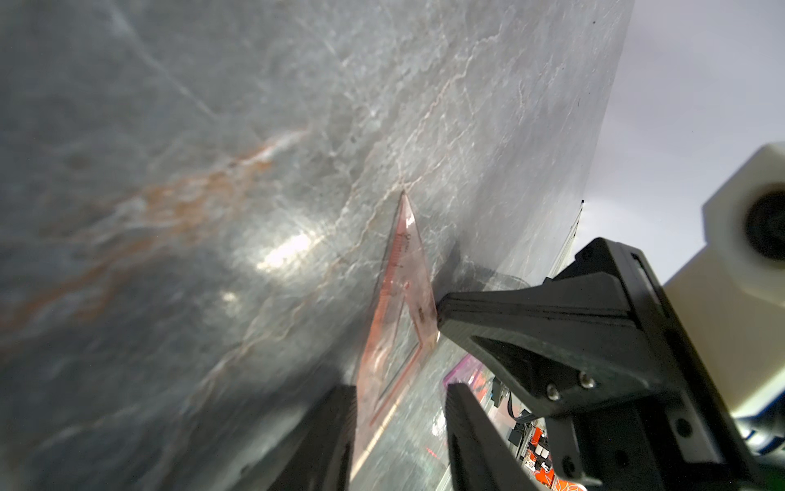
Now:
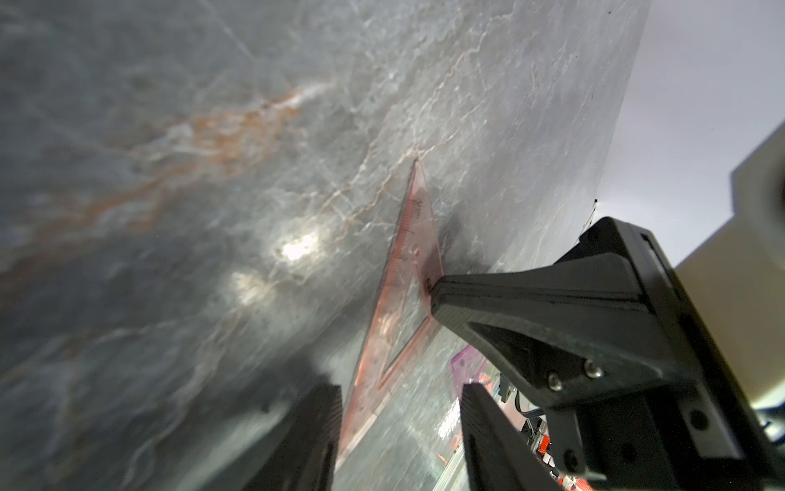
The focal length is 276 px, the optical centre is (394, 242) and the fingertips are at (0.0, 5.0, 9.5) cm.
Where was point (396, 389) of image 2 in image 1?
[388, 421]
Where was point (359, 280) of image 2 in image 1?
[345, 322]
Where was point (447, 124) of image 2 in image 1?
[433, 152]
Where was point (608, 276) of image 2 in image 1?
[600, 294]
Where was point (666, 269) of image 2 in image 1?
[655, 286]
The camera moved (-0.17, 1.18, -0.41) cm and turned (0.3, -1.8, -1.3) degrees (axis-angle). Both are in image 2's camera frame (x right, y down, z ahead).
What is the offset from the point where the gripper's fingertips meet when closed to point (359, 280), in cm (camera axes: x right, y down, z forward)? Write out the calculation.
Same point in image 1: (345, 322)
Lens distortion: small
Corrected for the turn = (345, 322) rotated by (-0.3, 1.8, 1.3) degrees = (352, 322)
Parallax in y = 322 − 280 = 42 px
Pixels from centre = 322 − 242 = 80 px
Depth = (focal length × move down − pixels from centre × move ahead) / parallax = (276 × 1.18 − 80 × (-0.41)) / 42 = (325.68 − (-32.8)) / 42 = 358.48 / 42 = 8.5 cm
Right of the camera = (x − centre x) × depth / focal length = (359 − 394) × 8.5 / 276 = -1.1 cm
Down from the camera = (y − centre y) × depth / focal length = (280 − 242) × 8.5 / 276 = 1.2 cm
Offset = (right, down, depth) − fingertips = (-1.1, 1.2, 8.5) − (0.0, 5.0, 9.5) = (-1.1, -3.8, -1.0) cm
Between the fingers? no
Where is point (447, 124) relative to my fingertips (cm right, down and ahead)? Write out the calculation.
Same point in image 1: (433, 152)
Lens distortion: small
Corrected for the turn = (433, 152) rotated by (-0.3, 1.8, 1.3) degrees = (444, 154)
Parallax in y = 154 − 124 = 30 px
Pixels from centre = 154 − 242 = -88 px
Depth = (focal length × move down − pixels from centre × move ahead) / parallax = (276 × 1.18 − (-88) × (-0.41)) / 30 = (325.68 − 36.08) / 30 = 289.6 / 30 = 9.7 cm
Right of the camera ≈ 1.8 cm
Down from the camera ≈ -3.9 cm
Offset = (right, down, depth) − fingertips = (1.8, -3.9, 9.7) − (0.0, 5.0, 9.5) = (1.8, -8.9, 0.2) cm
Between the fingers? no
